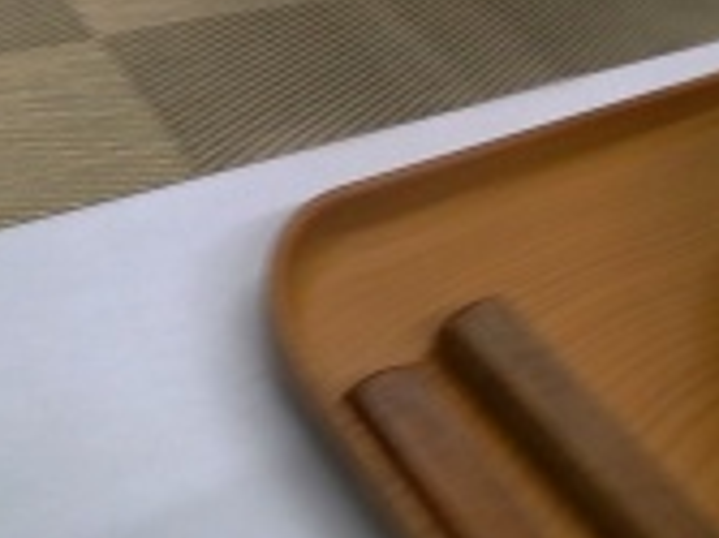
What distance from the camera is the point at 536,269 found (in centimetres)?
21.4

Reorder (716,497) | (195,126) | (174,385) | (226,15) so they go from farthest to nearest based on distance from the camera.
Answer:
(226,15), (195,126), (716,497), (174,385)

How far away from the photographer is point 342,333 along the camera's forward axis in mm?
183

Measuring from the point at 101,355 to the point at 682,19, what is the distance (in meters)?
0.242

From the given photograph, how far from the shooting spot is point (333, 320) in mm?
184

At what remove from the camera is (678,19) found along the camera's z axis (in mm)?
324

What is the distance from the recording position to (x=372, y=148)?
228 millimetres

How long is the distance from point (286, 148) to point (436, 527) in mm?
99

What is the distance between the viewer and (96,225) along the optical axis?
18.3 centimetres

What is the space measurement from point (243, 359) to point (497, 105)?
0.117 m

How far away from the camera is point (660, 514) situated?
168 mm

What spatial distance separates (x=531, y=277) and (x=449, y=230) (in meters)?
0.020

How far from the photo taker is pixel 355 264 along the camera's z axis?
195 millimetres

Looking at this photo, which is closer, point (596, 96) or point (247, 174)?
point (247, 174)

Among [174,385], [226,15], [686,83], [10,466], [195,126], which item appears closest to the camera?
[10,466]

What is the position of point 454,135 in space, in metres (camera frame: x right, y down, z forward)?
(0.023, -0.034, 0.242)

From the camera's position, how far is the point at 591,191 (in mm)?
238

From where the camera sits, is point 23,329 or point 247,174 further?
point 247,174

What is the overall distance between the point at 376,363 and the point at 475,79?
0.111 metres

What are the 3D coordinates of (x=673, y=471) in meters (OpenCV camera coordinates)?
(0.057, 0.037, 0.190)

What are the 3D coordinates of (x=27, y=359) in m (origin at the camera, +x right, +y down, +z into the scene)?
(-0.058, 0.016, 0.160)

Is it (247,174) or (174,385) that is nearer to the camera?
(174,385)

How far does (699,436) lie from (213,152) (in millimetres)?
115
